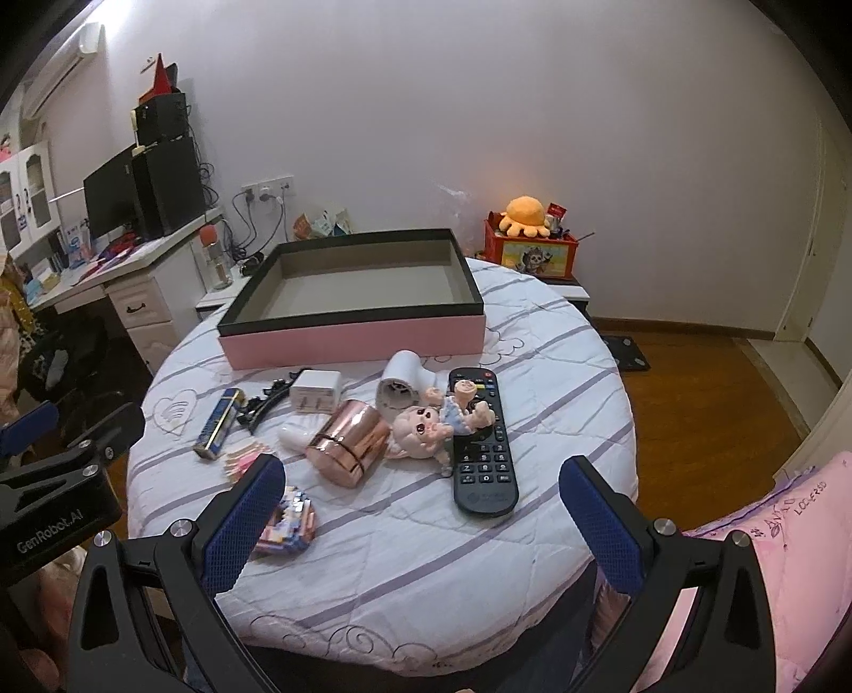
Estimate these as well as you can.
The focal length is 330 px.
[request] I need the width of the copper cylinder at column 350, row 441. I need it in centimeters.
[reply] About 4.4 cm across.
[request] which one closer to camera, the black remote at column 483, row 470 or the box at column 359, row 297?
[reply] The black remote, I think.
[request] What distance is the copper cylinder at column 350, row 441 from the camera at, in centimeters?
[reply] It's roughly 22.2 cm from the lens.
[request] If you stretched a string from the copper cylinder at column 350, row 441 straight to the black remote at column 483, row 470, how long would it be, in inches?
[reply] It comes to 3.8 in.
